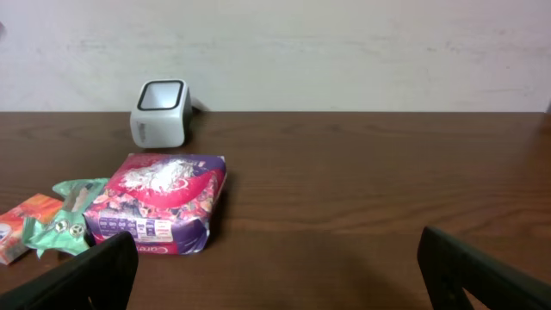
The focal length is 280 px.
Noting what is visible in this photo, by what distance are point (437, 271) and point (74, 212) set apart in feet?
1.083

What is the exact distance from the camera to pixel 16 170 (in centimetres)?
43.5

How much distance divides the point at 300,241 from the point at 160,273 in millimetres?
145

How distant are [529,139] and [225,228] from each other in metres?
0.536

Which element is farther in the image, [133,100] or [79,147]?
[133,100]

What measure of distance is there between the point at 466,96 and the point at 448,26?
0.154 meters

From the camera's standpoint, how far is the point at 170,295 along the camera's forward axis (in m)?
0.252

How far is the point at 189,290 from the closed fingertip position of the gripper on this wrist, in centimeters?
20.1

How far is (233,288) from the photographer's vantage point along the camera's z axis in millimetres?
258

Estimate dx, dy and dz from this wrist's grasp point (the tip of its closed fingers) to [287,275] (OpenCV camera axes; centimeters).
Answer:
(1.4, 8.2, 17.2)

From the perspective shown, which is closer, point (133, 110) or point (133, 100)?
point (133, 110)

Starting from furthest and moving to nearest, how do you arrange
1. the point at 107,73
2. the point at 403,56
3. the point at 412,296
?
the point at 107,73, the point at 403,56, the point at 412,296

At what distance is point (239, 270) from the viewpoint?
0.273 meters

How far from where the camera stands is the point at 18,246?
11.12 inches

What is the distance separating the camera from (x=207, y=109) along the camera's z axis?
2.024ft

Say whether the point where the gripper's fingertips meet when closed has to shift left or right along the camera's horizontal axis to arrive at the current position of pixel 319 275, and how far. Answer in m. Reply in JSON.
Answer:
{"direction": "right", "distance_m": 0.045}

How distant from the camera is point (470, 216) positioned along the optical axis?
326 millimetres

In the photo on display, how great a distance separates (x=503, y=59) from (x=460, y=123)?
0.501 feet

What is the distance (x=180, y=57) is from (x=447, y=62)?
0.531 metres

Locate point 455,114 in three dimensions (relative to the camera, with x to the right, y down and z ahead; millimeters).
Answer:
(380, -83, 575)

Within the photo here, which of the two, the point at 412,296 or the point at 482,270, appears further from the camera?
the point at 412,296

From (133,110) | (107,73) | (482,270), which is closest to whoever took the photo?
(482,270)

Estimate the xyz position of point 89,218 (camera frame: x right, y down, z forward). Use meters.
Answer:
(-0.178, 0.062, 0.268)

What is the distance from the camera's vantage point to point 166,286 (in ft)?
0.854

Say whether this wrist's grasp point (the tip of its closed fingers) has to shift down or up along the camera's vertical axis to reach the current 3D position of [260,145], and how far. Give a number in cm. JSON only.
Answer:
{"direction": "up", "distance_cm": 5.0}

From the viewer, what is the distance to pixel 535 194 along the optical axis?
358 mm

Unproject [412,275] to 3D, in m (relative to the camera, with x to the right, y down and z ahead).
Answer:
(0.133, 0.115, 0.263)
